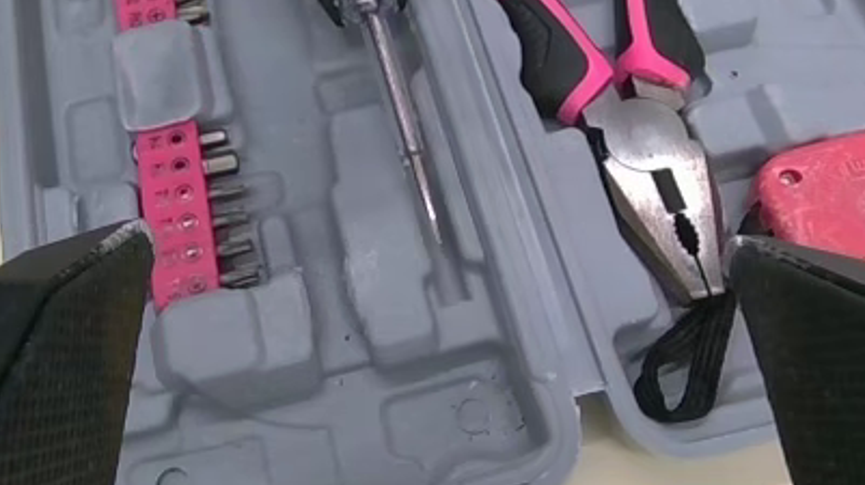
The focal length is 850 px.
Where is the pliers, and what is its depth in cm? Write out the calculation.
Pixel: (626, 104)
Edge pixels: (525, 87), (688, 24)
Apparent size = sqrt((688 - 525)^2 + (87 - 24)^2) = 175 px
Physical size: about 4.7 cm
Distance from the camera = focal length * physical size / apparent size = 850 * 4.7 / 175 = 22.8 cm
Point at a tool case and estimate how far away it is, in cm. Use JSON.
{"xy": [328, 410], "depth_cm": 19.5}
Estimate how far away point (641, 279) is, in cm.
20.1
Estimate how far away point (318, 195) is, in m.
0.214
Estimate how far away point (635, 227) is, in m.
0.203
